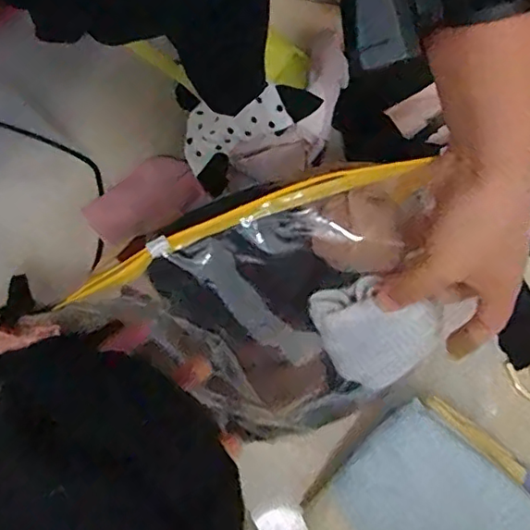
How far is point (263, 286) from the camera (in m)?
0.32
